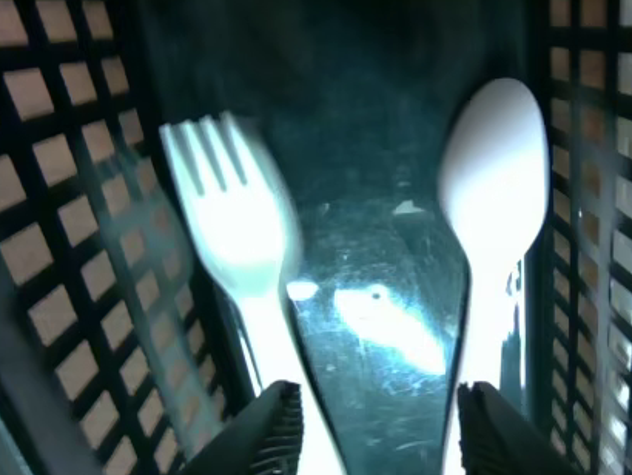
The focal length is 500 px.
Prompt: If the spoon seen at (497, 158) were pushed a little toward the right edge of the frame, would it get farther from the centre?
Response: Yes

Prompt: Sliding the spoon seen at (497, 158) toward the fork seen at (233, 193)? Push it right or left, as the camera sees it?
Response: Left

